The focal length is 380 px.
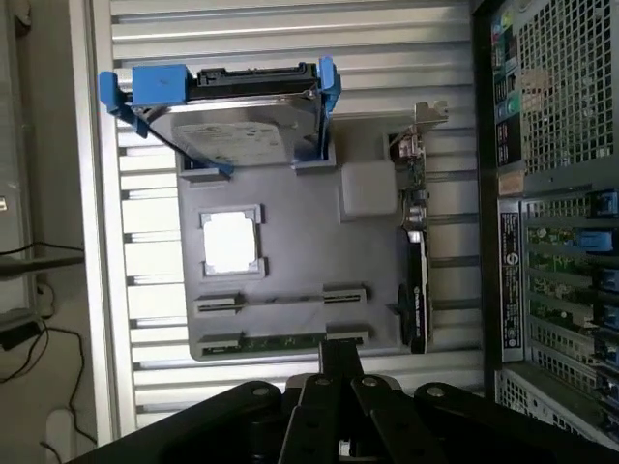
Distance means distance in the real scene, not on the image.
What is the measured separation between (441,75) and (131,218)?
1.028 feet

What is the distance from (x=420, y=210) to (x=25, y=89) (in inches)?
55.80

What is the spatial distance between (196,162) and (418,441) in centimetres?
28.1

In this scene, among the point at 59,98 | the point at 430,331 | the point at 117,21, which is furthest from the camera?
the point at 59,98

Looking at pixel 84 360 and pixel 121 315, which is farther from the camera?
pixel 84 360

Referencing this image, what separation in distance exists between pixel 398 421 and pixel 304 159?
10.32 inches

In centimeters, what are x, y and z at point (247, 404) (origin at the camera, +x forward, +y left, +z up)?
(9.4, 1.5, -4.2)

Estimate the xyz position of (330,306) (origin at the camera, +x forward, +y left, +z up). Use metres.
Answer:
(0.338, -0.019, -0.062)

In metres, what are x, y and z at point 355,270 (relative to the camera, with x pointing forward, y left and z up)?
(0.339, -0.041, -0.030)

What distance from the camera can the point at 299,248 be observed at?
339mm

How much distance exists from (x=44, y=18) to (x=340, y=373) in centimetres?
155.0

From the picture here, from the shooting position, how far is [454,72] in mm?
346

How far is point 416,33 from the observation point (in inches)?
13.63

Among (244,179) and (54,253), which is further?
(54,253)

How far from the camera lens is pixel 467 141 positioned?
34.6 cm

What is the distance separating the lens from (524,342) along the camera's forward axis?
1.079 feet

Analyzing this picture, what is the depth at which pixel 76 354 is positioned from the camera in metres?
1.235

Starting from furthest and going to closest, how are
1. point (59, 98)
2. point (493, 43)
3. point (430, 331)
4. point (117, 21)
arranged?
point (59, 98), point (117, 21), point (493, 43), point (430, 331)

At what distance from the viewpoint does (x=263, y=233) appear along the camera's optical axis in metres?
0.339

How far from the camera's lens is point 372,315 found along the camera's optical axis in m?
0.339

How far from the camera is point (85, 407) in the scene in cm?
123.9

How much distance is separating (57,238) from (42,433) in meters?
0.656
